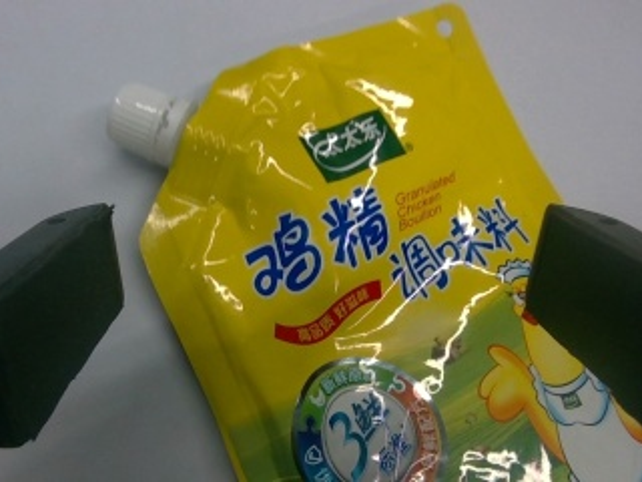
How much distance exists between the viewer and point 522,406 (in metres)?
0.133

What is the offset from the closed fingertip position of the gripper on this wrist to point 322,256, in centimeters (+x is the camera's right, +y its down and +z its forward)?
(-0.4, -0.2, 1.8)

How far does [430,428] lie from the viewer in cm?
12.3

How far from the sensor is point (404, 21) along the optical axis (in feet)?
0.552

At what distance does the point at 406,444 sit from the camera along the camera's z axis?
0.393 ft

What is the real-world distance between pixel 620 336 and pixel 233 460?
0.308 feet

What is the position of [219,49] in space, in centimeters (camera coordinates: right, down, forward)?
(-3.8, -7.1, 15.9)

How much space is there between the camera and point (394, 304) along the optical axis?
0.135 meters

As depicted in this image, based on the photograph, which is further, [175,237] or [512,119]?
[512,119]

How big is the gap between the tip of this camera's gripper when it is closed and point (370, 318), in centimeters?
2.7

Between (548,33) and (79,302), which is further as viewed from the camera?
(548,33)

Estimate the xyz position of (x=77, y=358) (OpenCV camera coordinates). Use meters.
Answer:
(-0.042, 0.020, 0.072)

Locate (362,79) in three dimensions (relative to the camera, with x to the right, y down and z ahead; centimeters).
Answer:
(1.4, -5.7, 15.4)

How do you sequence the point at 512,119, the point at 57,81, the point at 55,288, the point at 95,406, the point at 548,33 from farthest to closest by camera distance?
1. the point at 548,33
2. the point at 512,119
3. the point at 57,81
4. the point at 95,406
5. the point at 55,288

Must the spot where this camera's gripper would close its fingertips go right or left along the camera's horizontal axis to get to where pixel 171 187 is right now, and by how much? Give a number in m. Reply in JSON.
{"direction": "left", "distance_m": 0.048}

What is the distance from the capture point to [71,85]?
0.136m

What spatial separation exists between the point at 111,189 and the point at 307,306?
0.070 metres

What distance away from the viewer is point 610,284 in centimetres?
7.3

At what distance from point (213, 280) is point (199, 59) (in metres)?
0.085

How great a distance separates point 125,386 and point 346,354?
6.1cm

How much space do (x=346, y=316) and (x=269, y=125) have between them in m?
0.064

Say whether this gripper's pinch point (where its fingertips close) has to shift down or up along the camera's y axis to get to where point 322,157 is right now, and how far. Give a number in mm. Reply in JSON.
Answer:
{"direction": "up", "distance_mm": 33}

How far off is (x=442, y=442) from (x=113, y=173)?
125mm

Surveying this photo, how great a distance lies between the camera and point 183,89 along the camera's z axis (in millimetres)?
149

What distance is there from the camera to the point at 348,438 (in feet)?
0.382

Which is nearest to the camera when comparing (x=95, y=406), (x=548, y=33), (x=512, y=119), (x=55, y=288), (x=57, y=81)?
(x=55, y=288)

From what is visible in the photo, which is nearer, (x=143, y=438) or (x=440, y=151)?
(x=143, y=438)
